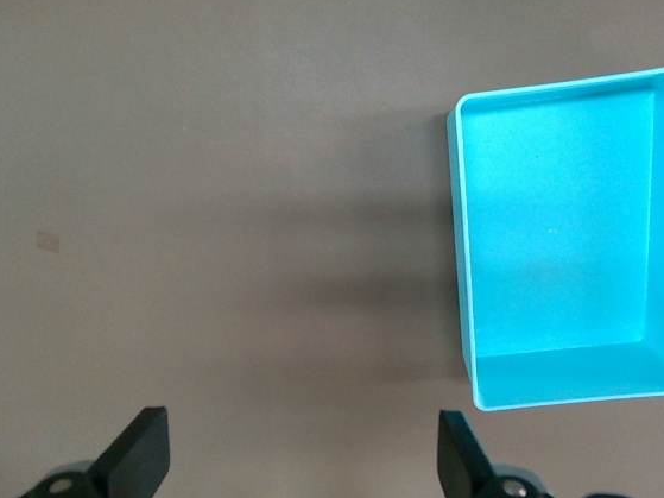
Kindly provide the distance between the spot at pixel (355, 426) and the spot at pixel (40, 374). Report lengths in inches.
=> Approximately 17.1 in.
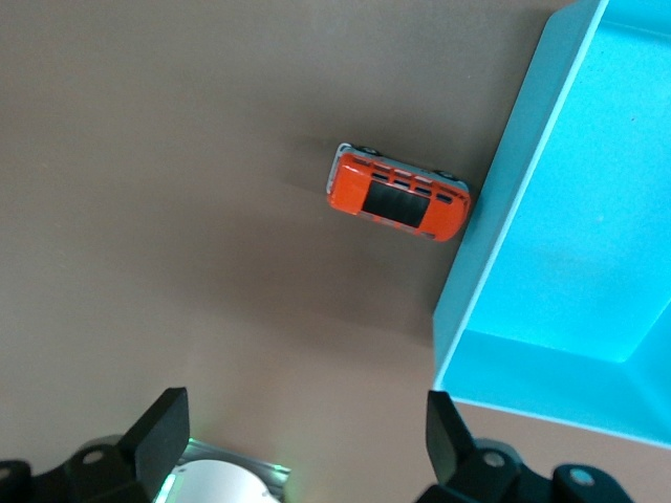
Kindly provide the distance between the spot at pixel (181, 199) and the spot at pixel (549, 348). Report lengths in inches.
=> Approximately 16.4 in.
